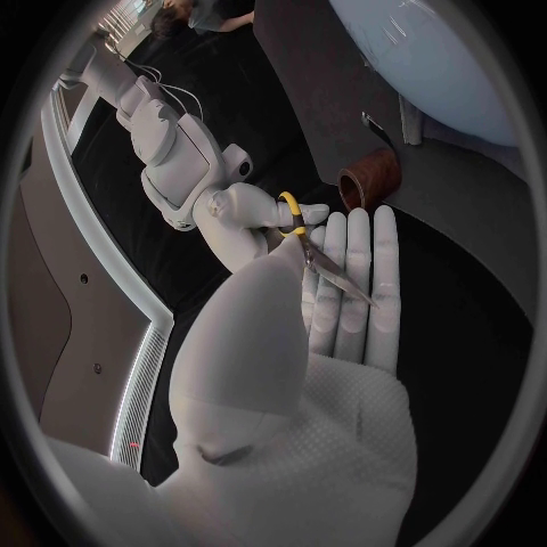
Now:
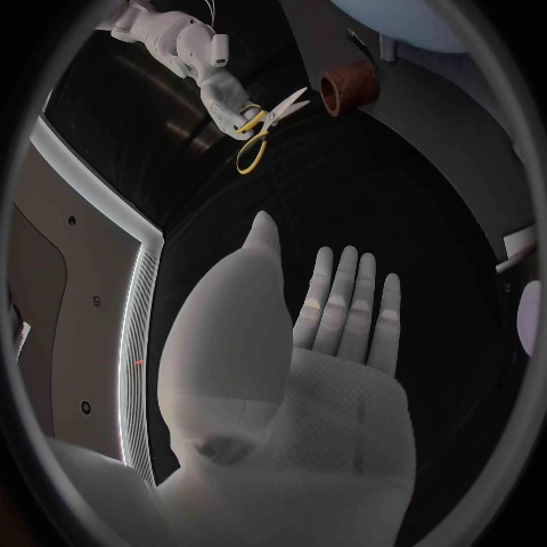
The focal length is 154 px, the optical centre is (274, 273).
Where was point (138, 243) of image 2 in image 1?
[148, 320]
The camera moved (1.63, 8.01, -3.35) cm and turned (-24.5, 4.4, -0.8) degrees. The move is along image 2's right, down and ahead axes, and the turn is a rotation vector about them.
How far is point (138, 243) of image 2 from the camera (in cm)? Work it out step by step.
Same point in image 1: (148, 320)
Lens distortion: too large to triangulate
Estimated depth ≈ 111.2 cm
